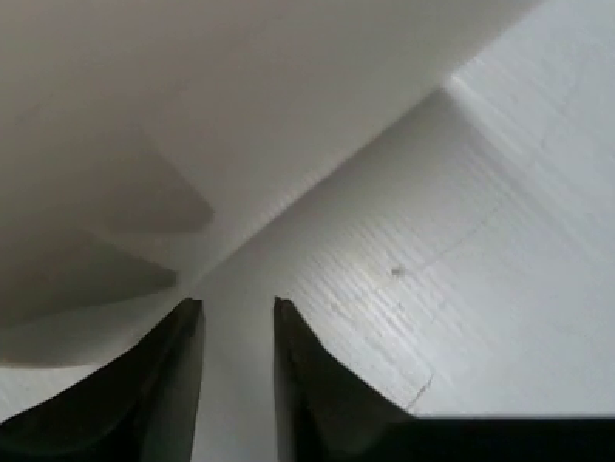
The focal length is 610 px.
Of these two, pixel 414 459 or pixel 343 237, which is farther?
pixel 343 237

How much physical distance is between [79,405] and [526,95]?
0.808ft

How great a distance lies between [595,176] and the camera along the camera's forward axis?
0.875ft

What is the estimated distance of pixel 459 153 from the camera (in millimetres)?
270

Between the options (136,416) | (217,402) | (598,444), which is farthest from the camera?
(217,402)

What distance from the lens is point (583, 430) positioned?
3.5 centimetres

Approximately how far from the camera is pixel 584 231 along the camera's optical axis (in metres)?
0.263

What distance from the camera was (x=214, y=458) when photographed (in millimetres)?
247

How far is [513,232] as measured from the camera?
263mm

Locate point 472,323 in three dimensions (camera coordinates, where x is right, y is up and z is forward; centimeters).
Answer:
(6.8, -3.9, 25.6)

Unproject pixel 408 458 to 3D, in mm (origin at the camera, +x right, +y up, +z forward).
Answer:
(6, -14, 37)

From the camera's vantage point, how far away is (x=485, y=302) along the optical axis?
25.8 cm

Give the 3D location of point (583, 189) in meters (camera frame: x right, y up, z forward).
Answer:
(0.117, 0.018, 0.266)

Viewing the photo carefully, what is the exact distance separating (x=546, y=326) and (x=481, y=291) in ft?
0.097

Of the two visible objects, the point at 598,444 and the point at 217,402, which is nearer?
the point at 598,444

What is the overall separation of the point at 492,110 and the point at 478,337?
0.326 ft

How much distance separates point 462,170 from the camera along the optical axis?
0.880 feet

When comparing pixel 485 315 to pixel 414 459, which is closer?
pixel 414 459

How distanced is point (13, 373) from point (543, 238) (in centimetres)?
23.6

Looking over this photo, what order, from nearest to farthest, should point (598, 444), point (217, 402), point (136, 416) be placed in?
point (598, 444) → point (136, 416) → point (217, 402)

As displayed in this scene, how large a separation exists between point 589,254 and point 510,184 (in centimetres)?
4.3

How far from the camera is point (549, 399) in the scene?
0.250 metres

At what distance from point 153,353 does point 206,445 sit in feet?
0.526
